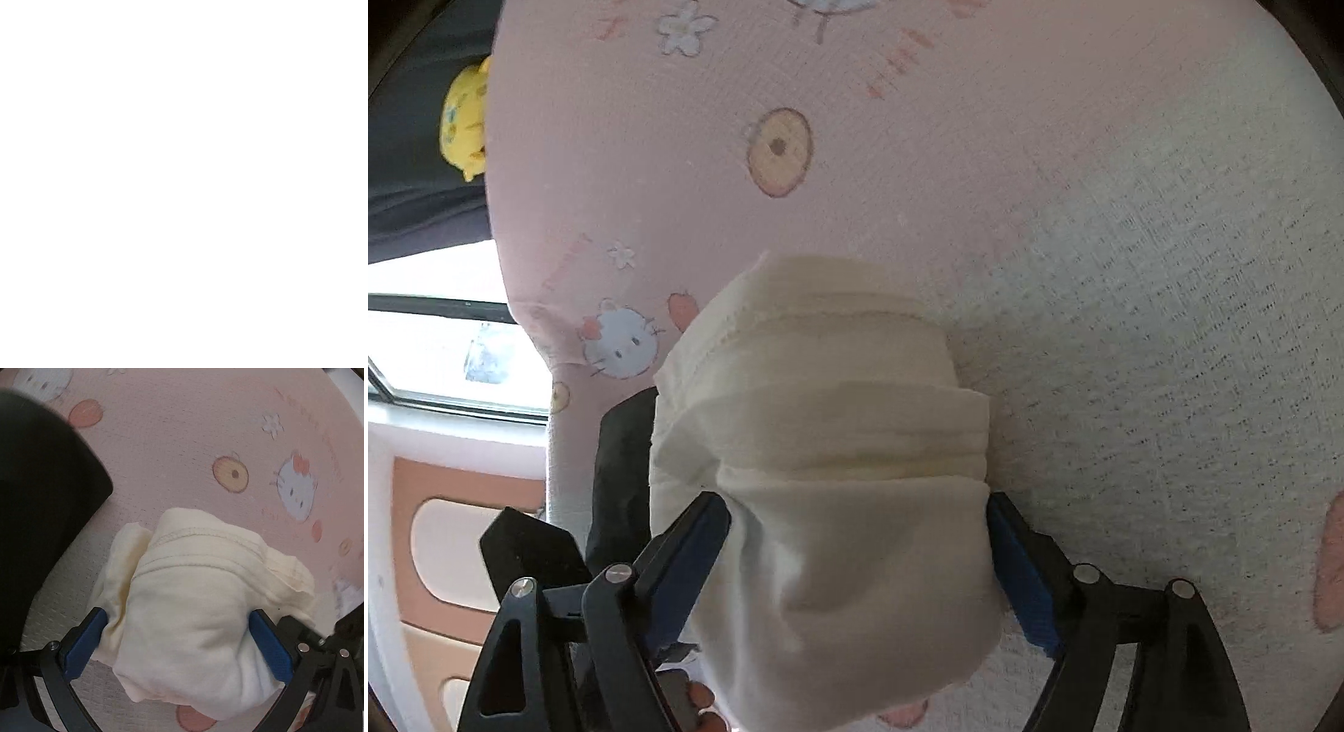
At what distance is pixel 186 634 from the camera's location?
3.52 inches

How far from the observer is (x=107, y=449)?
18.9 cm

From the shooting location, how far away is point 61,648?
0.189 ft

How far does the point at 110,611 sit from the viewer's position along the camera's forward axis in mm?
105

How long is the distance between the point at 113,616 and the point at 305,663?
115mm

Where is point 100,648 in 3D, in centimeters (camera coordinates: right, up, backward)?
(-5.7, -6.9, -9.6)

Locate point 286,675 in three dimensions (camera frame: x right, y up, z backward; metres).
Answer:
(0.051, -0.060, -0.055)

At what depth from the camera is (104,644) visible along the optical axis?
9.7 centimetres

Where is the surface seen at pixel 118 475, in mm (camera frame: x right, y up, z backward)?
(-80, 96, -196)

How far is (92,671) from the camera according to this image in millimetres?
146

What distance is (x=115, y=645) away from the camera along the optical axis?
0.099 m

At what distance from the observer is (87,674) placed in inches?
5.59

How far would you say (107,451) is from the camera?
0.621 feet
